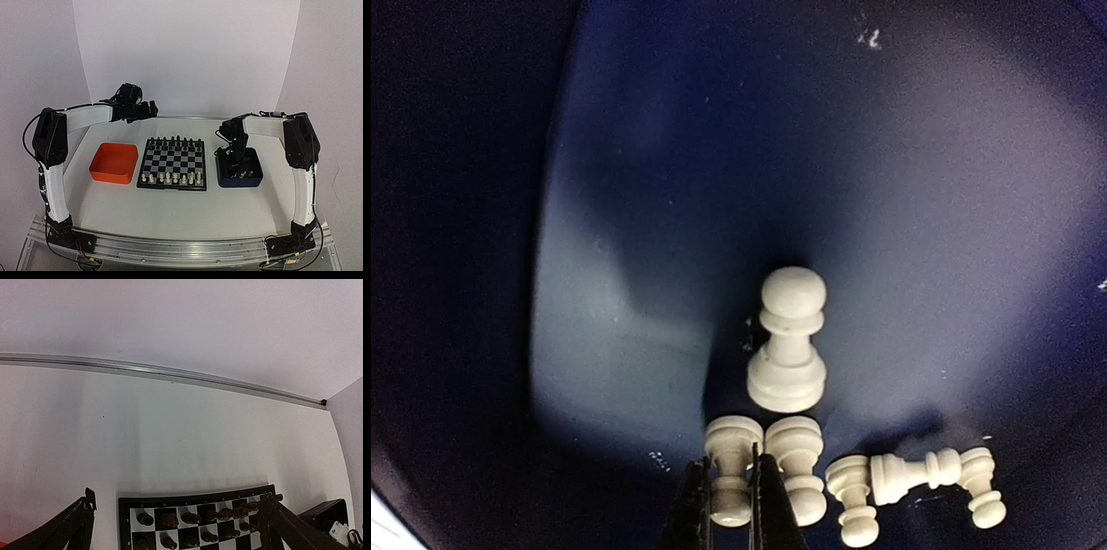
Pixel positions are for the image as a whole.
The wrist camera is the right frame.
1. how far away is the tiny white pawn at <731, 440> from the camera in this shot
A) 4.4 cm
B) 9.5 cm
B) 9.5 cm
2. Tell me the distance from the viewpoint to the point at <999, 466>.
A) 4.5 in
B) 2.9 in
A) 4.5 in
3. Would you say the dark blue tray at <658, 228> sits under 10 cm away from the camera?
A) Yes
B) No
A) Yes
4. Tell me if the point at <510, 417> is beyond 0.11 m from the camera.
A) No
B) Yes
A) No
